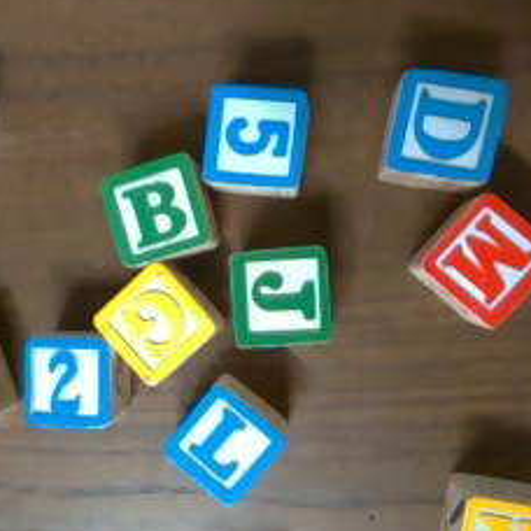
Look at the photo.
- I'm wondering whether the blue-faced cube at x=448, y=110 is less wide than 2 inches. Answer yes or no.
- yes
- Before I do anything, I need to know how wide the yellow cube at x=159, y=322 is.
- Maybe 1.3 inches.
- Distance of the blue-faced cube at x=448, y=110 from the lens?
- Approximately 8.8 inches.
